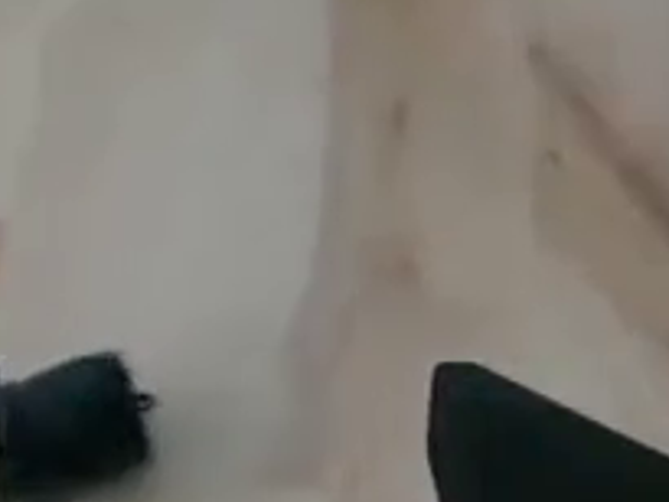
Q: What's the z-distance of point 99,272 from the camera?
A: 27.0 centimetres
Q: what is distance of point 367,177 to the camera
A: 28.0 centimetres
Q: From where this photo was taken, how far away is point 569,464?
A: 8.6 centimetres
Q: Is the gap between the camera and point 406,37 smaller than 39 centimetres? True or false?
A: true
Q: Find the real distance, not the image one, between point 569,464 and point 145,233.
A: 20.2 centimetres
